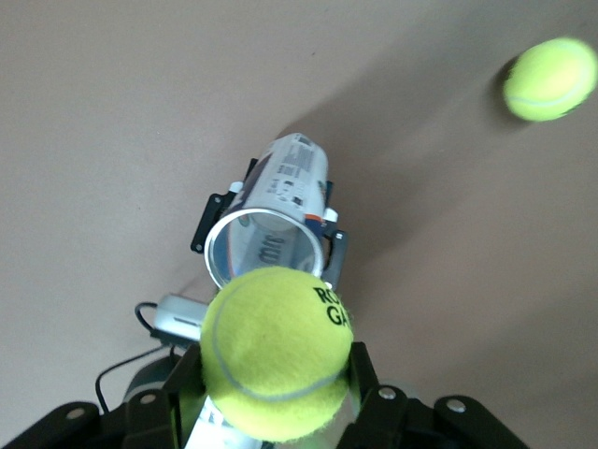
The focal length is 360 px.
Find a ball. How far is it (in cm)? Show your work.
Pixel: (553, 75)
Opposite edges: (536, 46), (566, 114)
Size in pixels = √((566 - 536)² + (114 - 46)²) = 74 px
Real size ≈ 6.5 cm
Depth = focal length × real size / size in pixels = 360 × 6.5 / 74 = 31.6 cm
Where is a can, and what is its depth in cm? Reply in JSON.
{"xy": [271, 226], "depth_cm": 33.2}
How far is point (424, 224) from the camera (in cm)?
44.2
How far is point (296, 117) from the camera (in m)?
0.393
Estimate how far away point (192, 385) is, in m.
0.130
